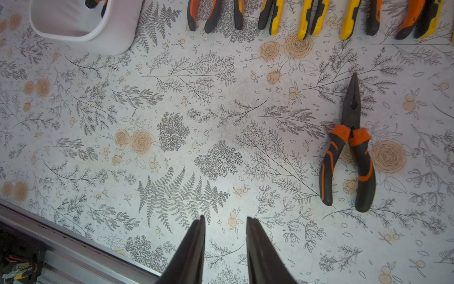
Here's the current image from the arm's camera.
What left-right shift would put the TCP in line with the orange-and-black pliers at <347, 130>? That's 156 millimetres right.
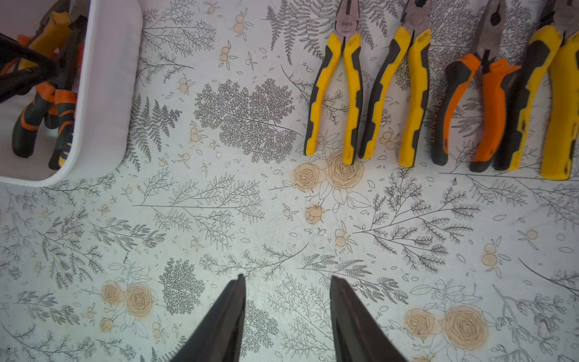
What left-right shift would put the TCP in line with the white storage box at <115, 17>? That's 184 millimetres left.
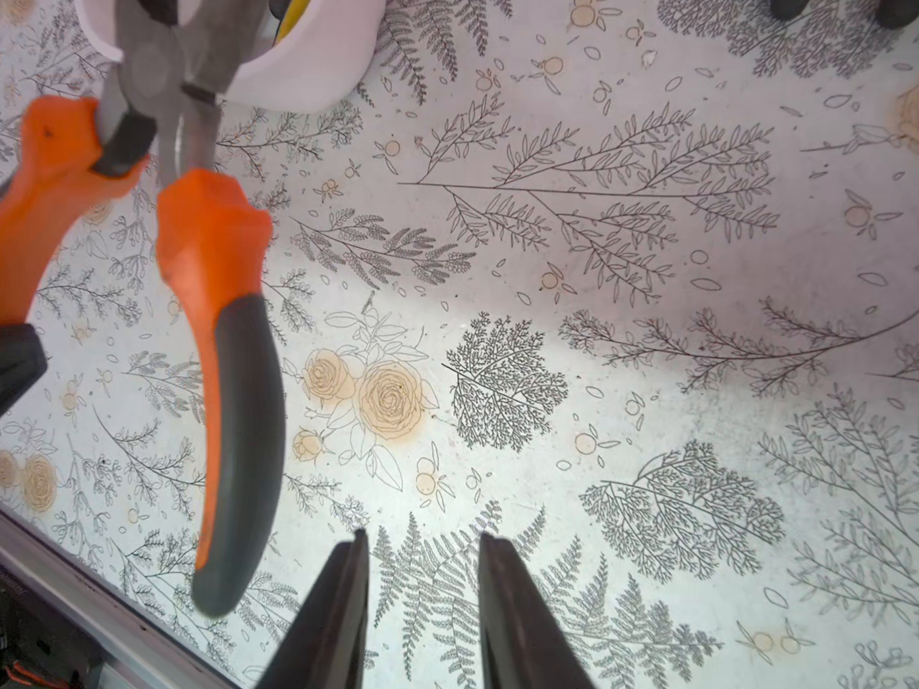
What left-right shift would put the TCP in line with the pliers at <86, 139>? That's 69 millimetres left.
